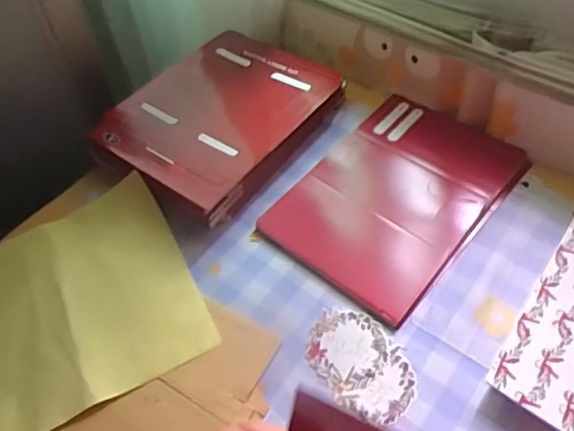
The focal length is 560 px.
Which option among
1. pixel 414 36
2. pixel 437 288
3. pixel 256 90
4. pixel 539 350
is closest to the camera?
pixel 539 350

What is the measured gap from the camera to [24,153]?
0.95 meters

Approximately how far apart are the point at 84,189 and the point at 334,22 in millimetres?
375

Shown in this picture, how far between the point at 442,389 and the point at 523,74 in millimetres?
322

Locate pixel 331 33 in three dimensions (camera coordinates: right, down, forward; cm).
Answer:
(5.9, -24.2, 71.6)

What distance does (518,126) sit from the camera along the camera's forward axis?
24.00 inches

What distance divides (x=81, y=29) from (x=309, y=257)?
458 mm

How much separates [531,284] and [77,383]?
41.0 centimetres

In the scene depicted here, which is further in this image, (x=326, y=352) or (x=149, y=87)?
(x=149, y=87)

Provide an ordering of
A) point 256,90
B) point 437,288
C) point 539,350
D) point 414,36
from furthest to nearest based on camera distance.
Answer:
point 256,90 → point 414,36 → point 437,288 → point 539,350

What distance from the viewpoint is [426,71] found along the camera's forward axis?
2.147 ft

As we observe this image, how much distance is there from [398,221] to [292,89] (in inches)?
8.34

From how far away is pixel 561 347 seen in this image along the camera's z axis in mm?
484

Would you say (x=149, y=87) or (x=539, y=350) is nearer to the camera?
(x=539, y=350)

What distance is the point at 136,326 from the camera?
0.53m

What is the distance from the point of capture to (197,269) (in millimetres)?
579

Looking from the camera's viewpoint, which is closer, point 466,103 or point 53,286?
point 53,286

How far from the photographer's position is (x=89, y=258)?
0.57 metres

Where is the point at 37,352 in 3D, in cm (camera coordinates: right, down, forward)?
(-22.2, 11.8, 51.6)

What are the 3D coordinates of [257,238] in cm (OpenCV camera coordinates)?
(-3.1, 2.2, 59.9)

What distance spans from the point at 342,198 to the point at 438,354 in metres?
0.22

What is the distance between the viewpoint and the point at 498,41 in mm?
618

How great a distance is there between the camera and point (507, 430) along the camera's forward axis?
47.1 centimetres
